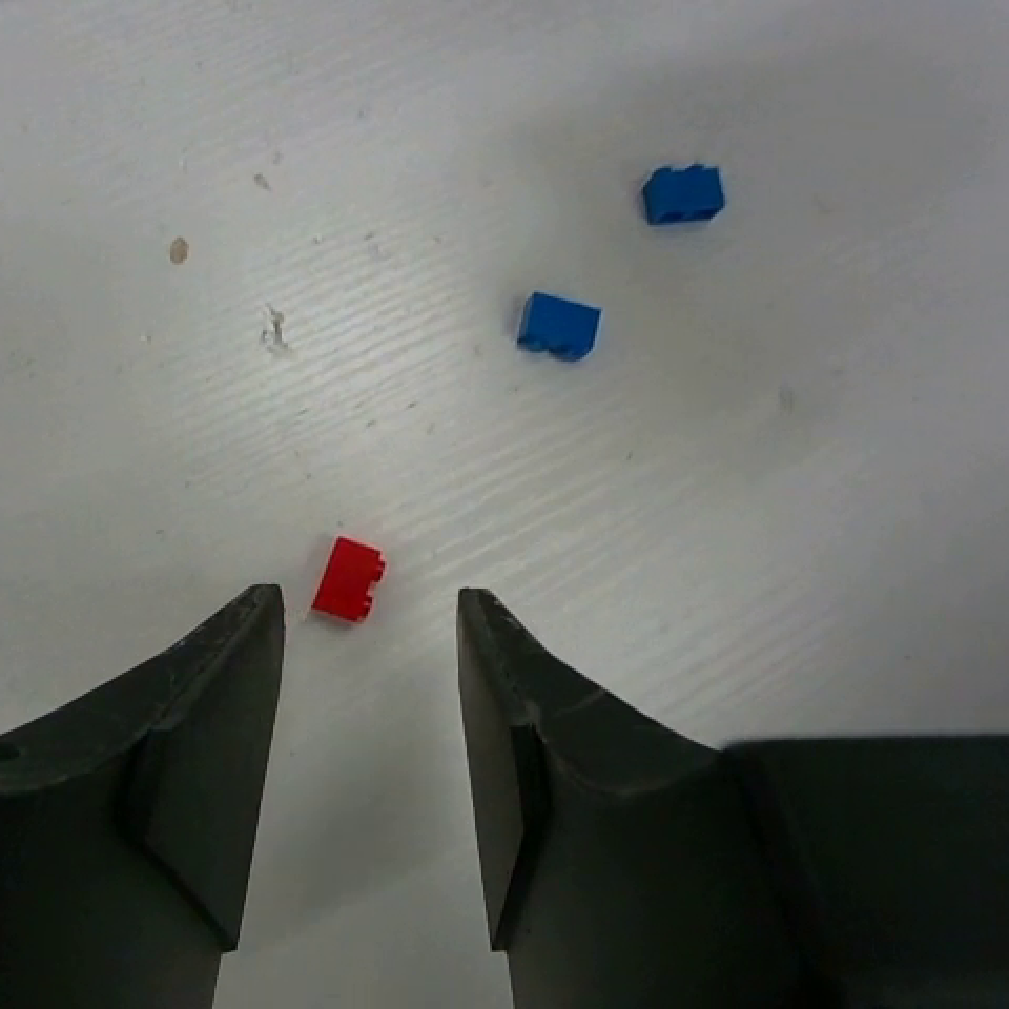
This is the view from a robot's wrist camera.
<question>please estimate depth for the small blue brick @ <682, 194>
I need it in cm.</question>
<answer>roughly 18.7 centimeters</answer>
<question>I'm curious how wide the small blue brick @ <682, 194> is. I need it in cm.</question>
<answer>roughly 1.2 centimeters</answer>
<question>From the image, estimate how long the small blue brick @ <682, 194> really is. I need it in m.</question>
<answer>roughly 0.018 meters</answer>
